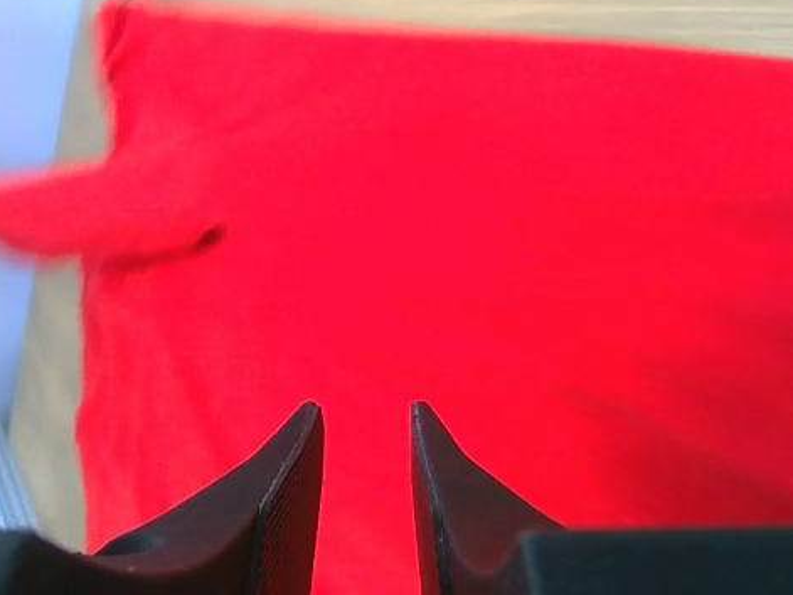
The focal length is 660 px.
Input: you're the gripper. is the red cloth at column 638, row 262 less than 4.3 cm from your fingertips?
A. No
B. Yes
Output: A
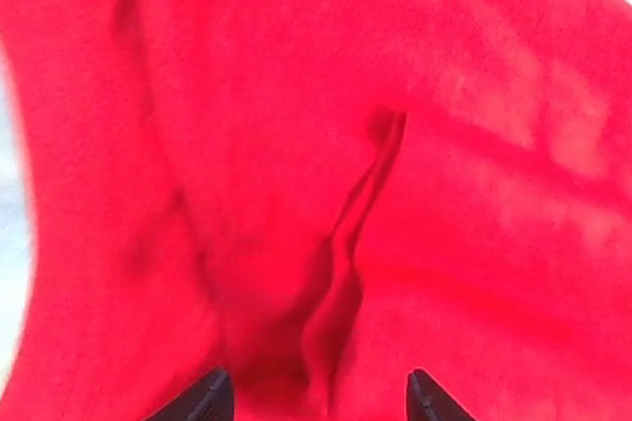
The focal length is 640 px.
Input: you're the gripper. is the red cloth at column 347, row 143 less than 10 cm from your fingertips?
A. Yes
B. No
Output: A
